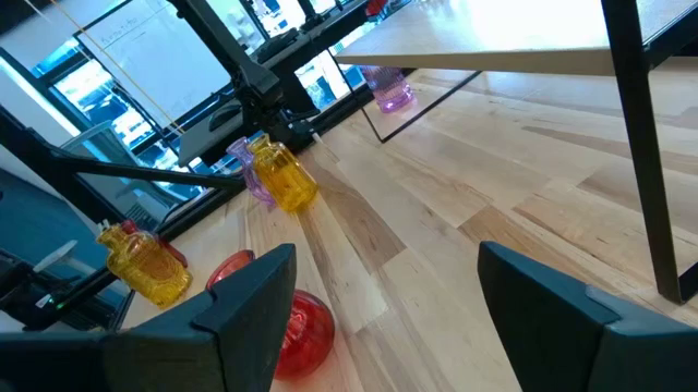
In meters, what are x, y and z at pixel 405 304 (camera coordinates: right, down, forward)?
(0.039, 0.086, 0.283)

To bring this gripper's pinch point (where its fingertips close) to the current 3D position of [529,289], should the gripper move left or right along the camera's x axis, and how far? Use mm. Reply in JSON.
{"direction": "right", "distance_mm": 28}

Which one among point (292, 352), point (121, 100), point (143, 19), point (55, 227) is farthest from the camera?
point (121, 100)

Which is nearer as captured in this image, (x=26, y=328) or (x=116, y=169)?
(x=116, y=169)

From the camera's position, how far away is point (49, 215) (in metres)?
2.669

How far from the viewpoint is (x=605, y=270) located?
0.220m

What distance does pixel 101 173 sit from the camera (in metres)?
0.637

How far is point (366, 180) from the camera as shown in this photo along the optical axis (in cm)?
48.1

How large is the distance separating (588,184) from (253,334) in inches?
11.55

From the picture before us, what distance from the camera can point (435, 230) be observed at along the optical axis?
1.089 ft

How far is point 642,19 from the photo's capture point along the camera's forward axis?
0.444 ft

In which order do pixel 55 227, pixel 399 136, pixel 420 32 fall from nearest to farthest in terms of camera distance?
pixel 420 32
pixel 399 136
pixel 55 227

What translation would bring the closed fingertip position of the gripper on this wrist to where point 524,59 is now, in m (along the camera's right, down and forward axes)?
(0.071, -0.085, 0.061)

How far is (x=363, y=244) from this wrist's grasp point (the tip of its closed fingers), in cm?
26.6

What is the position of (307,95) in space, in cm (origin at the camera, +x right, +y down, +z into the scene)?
(-15.5, -31.7, 110.2)

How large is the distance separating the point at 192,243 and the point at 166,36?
2996 millimetres

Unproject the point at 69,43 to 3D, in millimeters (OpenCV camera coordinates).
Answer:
(-2376, -1272, 2889)

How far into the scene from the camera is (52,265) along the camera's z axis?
5.152ft

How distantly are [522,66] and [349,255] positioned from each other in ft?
0.821

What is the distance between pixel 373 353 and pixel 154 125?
3.571 meters

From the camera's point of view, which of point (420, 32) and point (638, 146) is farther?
point (420, 32)

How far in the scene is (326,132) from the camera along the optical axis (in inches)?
29.02

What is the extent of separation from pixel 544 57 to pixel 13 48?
4.123 meters

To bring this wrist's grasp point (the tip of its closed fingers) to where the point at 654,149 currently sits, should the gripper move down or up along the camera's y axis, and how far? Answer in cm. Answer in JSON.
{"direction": "up", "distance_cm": 3.7}

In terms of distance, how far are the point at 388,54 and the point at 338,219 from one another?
0.207 metres

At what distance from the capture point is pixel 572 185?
28.6 centimetres

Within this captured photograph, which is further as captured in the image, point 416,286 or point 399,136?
point 399,136
